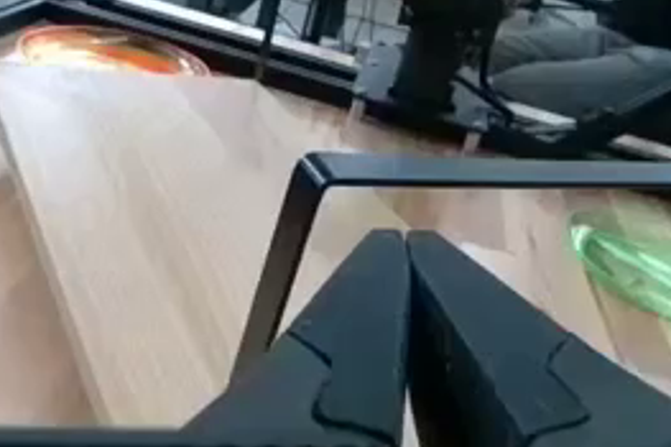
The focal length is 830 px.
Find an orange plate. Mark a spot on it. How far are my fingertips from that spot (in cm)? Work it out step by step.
Where the fingertips would meet: pixel (414, 269), depth: about 11.0 cm
Orange plate: pixel (62, 44), depth: about 72.0 cm
Ahead = object depth - fingertip depth = 72.0 - 11.0 = 61.0 cm
Right of the fingertips: about -25.1 cm
Down from the fingertips: about -8.9 cm
Straight-line distance = sqrt(ahead^2 + right^2 + down^2) = sqrt(61.0^2 + (-25.1)^2 + (-8.9)^2) = 66.6 cm
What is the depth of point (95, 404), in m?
0.282
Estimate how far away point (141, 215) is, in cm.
40.0
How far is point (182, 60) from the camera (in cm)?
76.6
